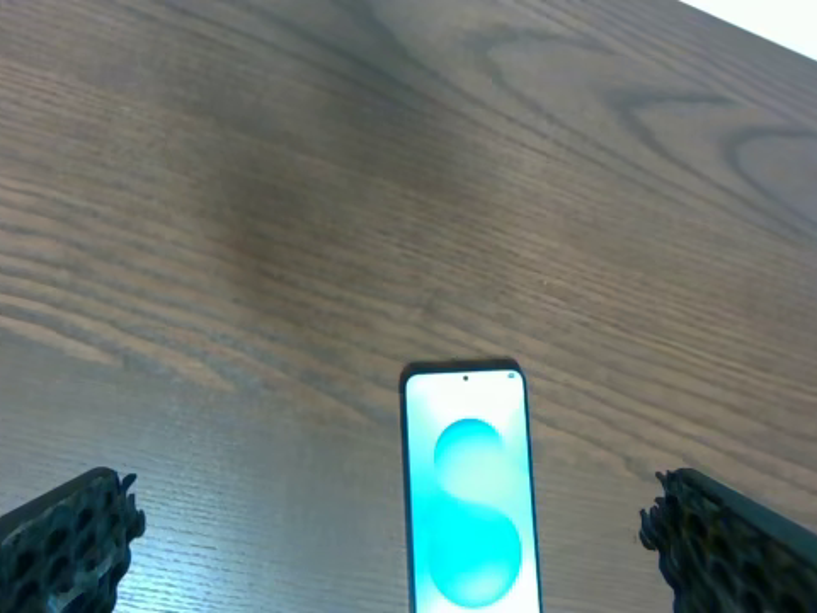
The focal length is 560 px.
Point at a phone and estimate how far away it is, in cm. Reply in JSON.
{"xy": [472, 533], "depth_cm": 30.4}
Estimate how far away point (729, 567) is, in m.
0.081
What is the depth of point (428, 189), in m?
0.340
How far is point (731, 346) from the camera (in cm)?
37.9
